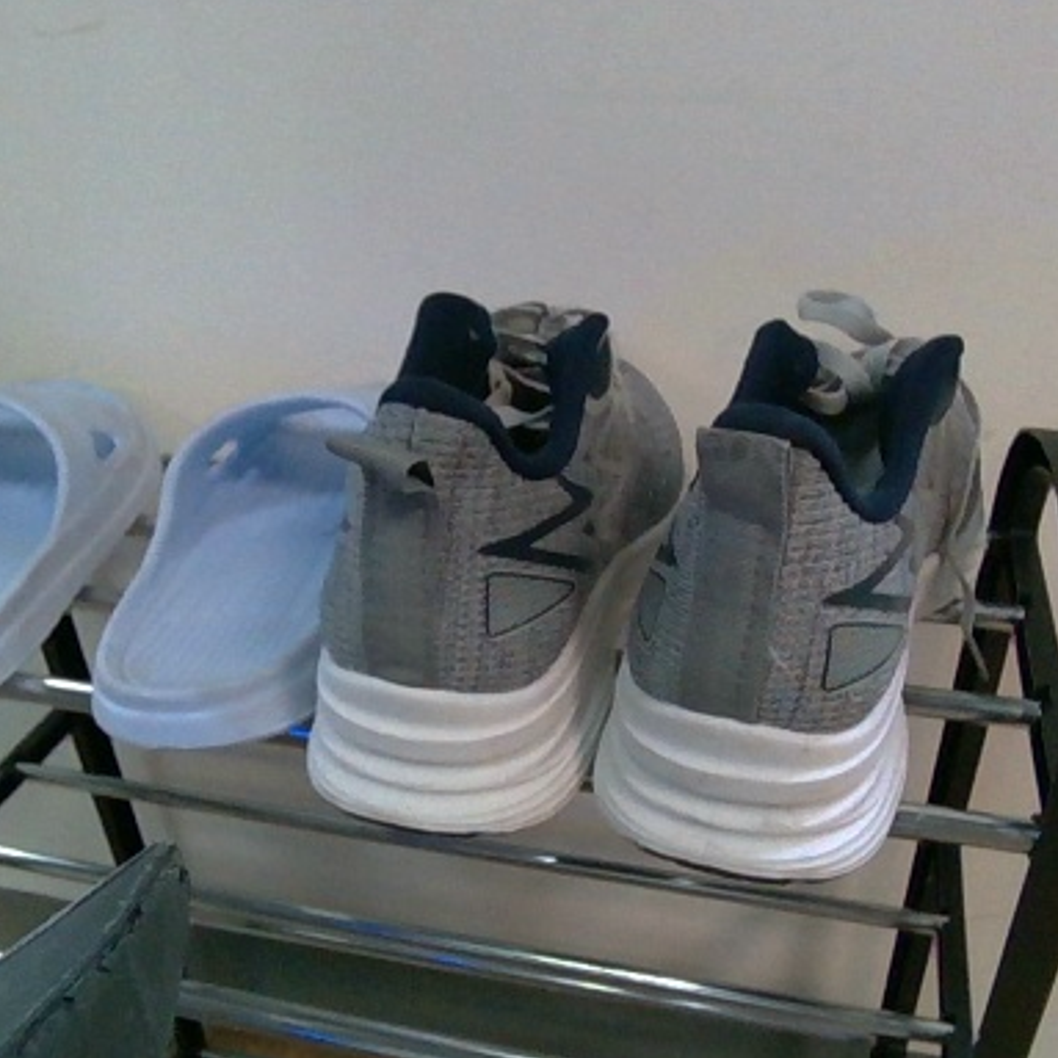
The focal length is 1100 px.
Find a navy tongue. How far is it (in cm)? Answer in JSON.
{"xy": [454, 335], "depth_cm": 30.4}
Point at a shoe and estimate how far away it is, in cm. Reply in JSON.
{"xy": [515, 479], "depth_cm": 28.1}
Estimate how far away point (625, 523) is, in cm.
31.9
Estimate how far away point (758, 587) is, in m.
0.268
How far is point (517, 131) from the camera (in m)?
0.476
